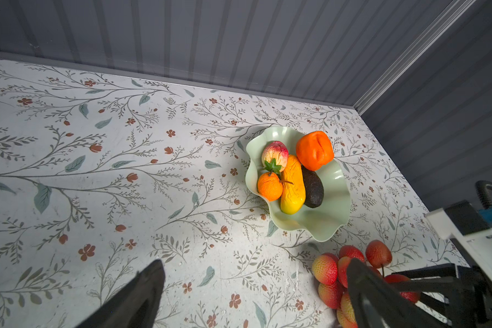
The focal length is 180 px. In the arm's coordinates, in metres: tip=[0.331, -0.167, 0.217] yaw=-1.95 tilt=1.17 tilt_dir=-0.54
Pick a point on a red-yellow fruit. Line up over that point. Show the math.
Red-yellow fruit: at (330, 291)
Spot straight below the gripper: (199, 302)
Gap right in the image ≈ 0.191 m
Gap up in the image ≈ 0.014 m
Image right, in the arm's axes = (cos(yaw), sin(yaw)) = (cos(-1.95), sin(-1.95)) = (-0.370, -0.929)
Image up, in the arm's axes = (-sin(yaw), cos(yaw)) = (0.929, -0.370)
Move = gap right × image right + gap up × image up = 0.191 × (-0.370, -0.929) + 0.014 × (0.929, -0.370) = (-0.058, -0.183) m
New position = tip + move = (0.331, -0.167) + (-0.058, -0.183) = (0.273, -0.350) m
Distance to move = √((-0.058)² + (-0.183)²) = 0.192 m
Lined up before moving (within 0.02 m)? 0.192 ≥ 0.02, so no
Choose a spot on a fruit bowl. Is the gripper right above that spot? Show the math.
Fruit bowl: at (321, 220)
Spot straight below the gripper: (199, 302)
Gap right in the image ≈ 0.197 m
Gap up in the image ≈ 0.118 m
Image right, in the arm's axes = (cos(yaw), sin(yaw)) = (cos(-1.95), sin(-1.95)) = (-0.370, -0.929)
Image up, in the arm's axes = (-sin(yaw), cos(yaw)) = (0.929, -0.370)
Move = gap right × image right + gap up × image up = 0.197 × (-0.370, -0.929) + 0.118 × (0.929, -0.370) = (0.037, -0.227) m
New position = tip + move = (0.331, -0.167) + (0.037, -0.227) = (0.368, -0.394) m
Distance to move = √(0.037² + (-0.227)²) = 0.230 m
Lined up (within 0.02 m)? 0.230 ≥ 0.02, so no
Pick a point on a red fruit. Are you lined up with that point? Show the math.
Red fruit: at (378, 252)
Spot straight below the gripper: (199, 302)
Gap right in the image ≈ 0.251 m
Gap up in the image ≈ 0.059 m
Image right, in the arm's axes = (cos(yaw), sin(yaw)) = (cos(-1.95), sin(-1.95)) = (-0.370, -0.929)
Image up, in the arm's axes = (-sin(yaw), cos(yaw)) = (0.929, -0.370)
Move = gap right × image right + gap up × image up = 0.251 × (-0.370, -0.929) + 0.059 × (0.929, -0.370) = (-0.038, -0.255) m
New position = tip + move = (0.331, -0.167) + (-0.038, -0.255) = (0.293, -0.422) m
Distance to move = √((-0.038)² + (-0.255)²) = 0.258 m
Lined up (within 0.02 m)? 0.258 ≥ 0.02, so no
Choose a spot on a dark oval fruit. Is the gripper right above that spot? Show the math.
Dark oval fruit: at (314, 187)
Spot straight below the gripper: (199, 302)
Gap right in the image ≈ 0.181 m
Gap up in the image ≈ 0.172 m
Image right, in the arm's axes = (cos(yaw), sin(yaw)) = (cos(-1.95), sin(-1.95)) = (-0.370, -0.929)
Image up, in the arm's axes = (-sin(yaw), cos(yaw)) = (0.929, -0.370)
Move = gap right × image right + gap up × image up = 0.181 × (-0.370, -0.929) + 0.172 × (0.929, -0.370) = (0.093, -0.232) m
New position = tip + move = (0.331, -0.167) + (0.093, -0.232) = (0.424, -0.399) m
Distance to move = √(0.093² + (-0.232)²) = 0.250 m
Lined up (within 0.02 m)? 0.250 ≥ 0.02, so no
